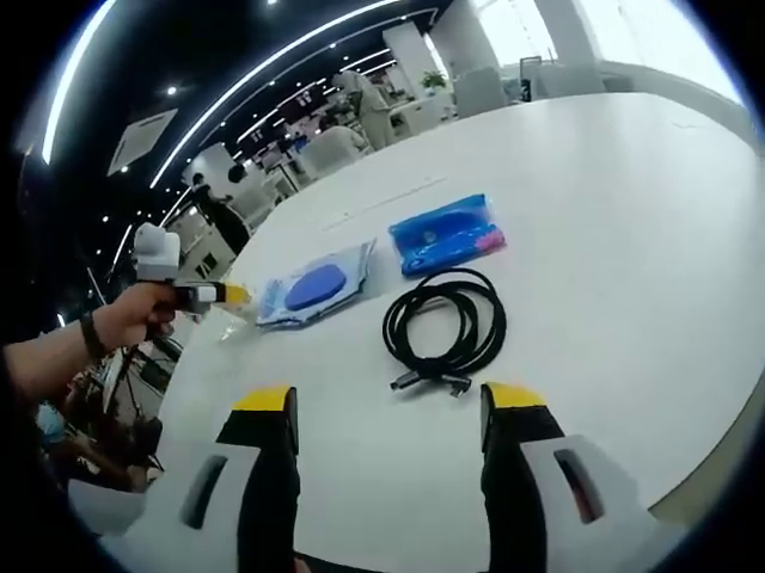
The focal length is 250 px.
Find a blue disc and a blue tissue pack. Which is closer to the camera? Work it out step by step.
Blue disc: pixel (323, 283), depth ~ 35.8 cm
Blue tissue pack: pixel (434, 241), depth ~ 30.3 cm
Compare the depths: 30.3 < 35.8
Answer: blue tissue pack
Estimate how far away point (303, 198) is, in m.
0.924
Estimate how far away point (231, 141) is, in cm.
397.0
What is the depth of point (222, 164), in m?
4.135
